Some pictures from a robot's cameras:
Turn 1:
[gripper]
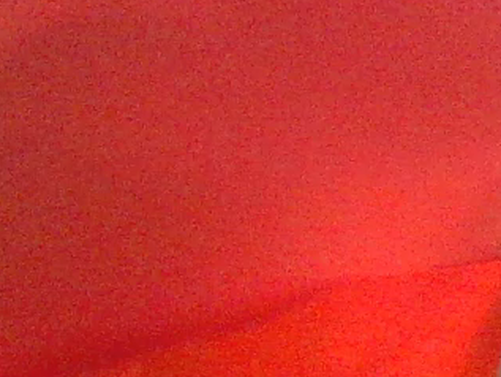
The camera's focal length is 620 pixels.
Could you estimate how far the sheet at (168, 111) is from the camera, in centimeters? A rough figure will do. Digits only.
7
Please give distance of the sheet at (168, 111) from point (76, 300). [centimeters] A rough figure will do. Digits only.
2
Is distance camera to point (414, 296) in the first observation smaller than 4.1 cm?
No.
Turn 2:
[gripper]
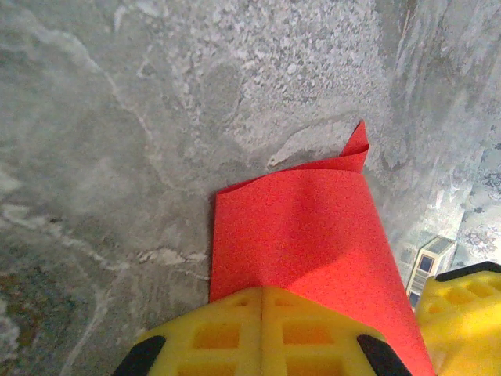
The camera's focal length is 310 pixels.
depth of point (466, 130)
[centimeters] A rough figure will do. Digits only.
28
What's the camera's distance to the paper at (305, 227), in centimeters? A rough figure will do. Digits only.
9
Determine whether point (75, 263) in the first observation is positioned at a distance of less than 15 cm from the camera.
Yes.
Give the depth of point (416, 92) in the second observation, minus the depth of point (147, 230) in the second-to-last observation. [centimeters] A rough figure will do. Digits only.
8
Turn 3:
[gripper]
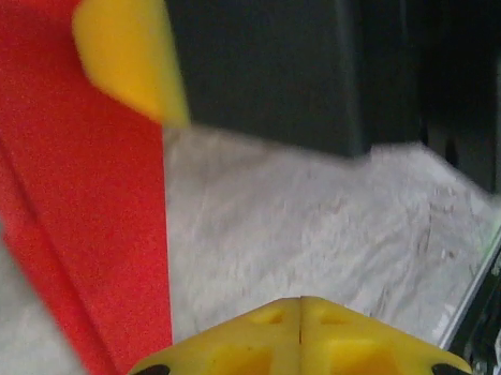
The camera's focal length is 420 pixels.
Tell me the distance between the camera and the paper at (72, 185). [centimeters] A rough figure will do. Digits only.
11
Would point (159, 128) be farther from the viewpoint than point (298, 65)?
Yes.
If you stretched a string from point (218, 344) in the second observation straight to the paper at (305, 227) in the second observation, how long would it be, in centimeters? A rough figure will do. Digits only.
4
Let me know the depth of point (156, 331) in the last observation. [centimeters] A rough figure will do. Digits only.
13
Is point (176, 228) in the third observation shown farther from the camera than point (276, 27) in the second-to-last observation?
Yes.
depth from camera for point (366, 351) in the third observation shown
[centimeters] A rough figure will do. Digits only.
7
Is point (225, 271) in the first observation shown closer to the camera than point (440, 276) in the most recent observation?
Yes.
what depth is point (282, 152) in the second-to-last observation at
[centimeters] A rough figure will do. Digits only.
8
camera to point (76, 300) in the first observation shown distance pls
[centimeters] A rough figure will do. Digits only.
7
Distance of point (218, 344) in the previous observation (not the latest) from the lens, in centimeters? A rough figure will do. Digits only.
7
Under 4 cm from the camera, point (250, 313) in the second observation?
No.
